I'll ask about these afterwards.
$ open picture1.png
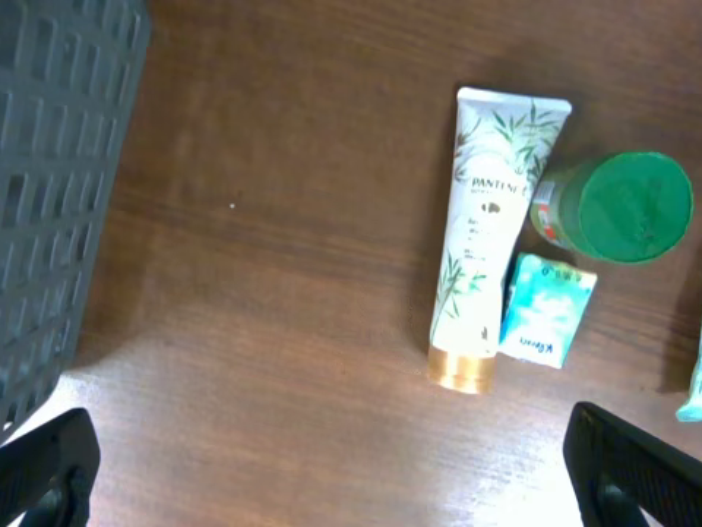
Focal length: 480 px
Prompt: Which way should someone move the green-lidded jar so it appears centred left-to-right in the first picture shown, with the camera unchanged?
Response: Left

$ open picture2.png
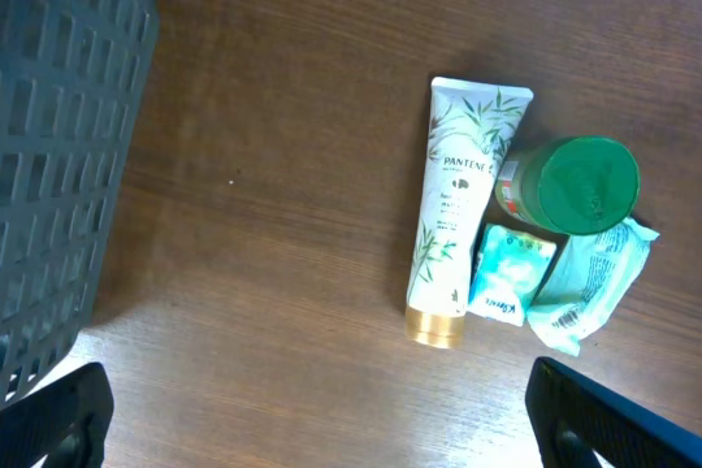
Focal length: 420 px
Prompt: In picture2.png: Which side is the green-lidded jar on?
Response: Right

